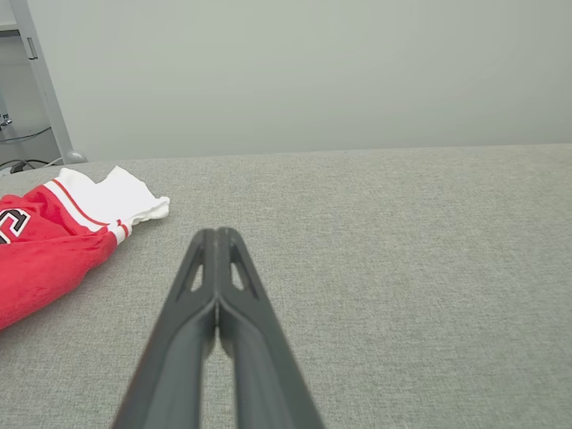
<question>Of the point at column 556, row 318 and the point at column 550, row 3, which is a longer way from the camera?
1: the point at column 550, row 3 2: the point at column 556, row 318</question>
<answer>1</answer>
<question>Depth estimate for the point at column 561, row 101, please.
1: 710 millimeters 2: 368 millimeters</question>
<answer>1</answer>
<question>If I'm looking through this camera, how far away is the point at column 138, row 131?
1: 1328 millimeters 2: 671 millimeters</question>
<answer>2</answer>
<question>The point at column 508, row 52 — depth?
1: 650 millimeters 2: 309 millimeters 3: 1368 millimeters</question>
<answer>1</answer>
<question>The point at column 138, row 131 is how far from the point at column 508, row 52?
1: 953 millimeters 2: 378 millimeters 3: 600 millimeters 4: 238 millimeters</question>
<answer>3</answer>
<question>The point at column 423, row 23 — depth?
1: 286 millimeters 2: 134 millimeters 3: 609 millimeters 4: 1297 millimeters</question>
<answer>3</answer>
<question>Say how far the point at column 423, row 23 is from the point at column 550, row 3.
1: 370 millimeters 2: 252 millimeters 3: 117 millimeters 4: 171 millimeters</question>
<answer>4</answer>
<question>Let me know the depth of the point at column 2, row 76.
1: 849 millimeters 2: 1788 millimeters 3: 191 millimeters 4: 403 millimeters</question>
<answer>2</answer>
